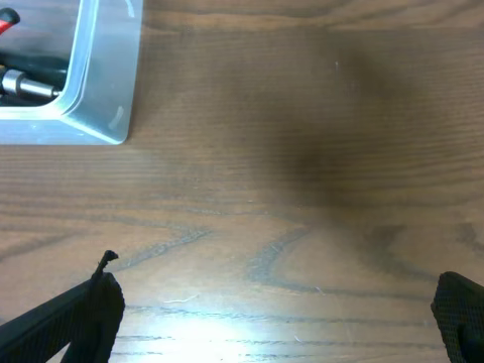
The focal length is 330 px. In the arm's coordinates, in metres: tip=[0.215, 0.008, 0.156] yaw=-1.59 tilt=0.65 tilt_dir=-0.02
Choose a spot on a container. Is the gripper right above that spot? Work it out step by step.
Container: pixel (93, 26)
Going straight down, the gripper lands at: (274, 271)
Offset right in the image: about -0.116 m
Offset up in the image: about 0.151 m
Image right, in the arm's axes = (cos(yaw), sin(yaw)) = (cos(-1.59), sin(-1.59)) = (-0.019, -1.000)
Image up, in the arm's axes = (-sin(yaw), cos(yaw)) = (1.000, -0.019)
Move = offset right * image right + offset up * image up = -0.116 * (-0.019, -1.000) + 0.151 * (1.000, -0.019) = (0.153, 0.113) m
Goal = tip + move = (0.215, 0.008) + (0.153, 0.113) = (0.368, 0.121) m
Length of the move = sqrt(0.153^2 + 0.113^2) = 0.190 m
Lined up (within 0.02 m)? 0.190 >= 0.02, so no
